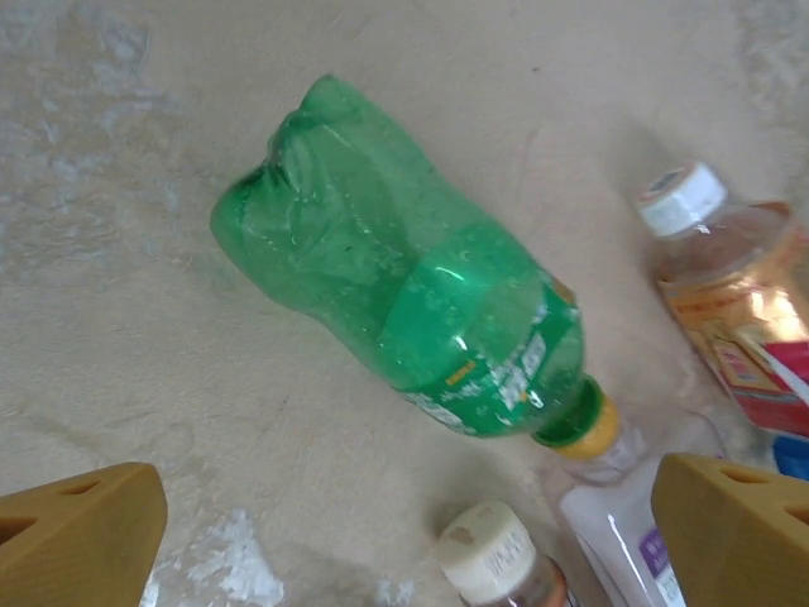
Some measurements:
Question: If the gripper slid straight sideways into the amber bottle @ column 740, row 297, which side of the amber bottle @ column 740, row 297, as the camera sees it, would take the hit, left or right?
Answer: left

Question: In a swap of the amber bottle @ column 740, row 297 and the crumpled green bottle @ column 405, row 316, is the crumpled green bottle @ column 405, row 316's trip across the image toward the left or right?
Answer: right

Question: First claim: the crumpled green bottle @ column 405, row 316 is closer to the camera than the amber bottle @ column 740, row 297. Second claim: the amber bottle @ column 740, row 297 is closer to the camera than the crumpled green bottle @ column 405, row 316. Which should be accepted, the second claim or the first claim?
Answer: the first claim

